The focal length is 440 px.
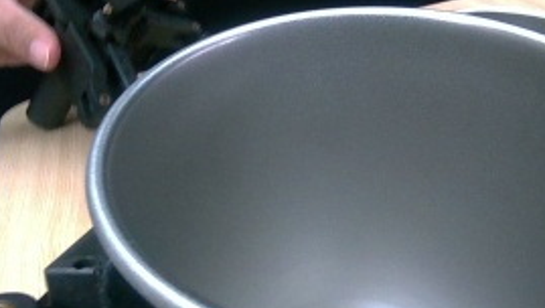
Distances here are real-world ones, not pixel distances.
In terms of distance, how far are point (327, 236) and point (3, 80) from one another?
123.4cm

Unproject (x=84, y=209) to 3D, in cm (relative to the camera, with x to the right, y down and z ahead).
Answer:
(-10.7, 3.2, 26.1)

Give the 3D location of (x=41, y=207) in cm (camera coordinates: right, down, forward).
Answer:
(-13.3, 3.2, 26.7)

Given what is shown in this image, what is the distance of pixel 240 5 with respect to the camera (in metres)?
1.08

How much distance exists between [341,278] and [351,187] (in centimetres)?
3.3

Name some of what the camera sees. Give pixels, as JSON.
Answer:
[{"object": "cup", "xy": [412, 207]}]

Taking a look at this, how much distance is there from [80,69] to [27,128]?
0.412 feet

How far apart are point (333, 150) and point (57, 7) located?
0.20m

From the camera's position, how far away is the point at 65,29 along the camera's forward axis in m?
0.25

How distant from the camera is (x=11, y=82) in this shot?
45.76 inches

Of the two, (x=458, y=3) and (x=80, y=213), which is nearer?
(x=80, y=213)

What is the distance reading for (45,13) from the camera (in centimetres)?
26.8

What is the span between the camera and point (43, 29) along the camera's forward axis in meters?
0.25

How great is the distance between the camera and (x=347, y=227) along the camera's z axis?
13.5 cm

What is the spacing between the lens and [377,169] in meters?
0.13

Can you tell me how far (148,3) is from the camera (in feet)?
1.01
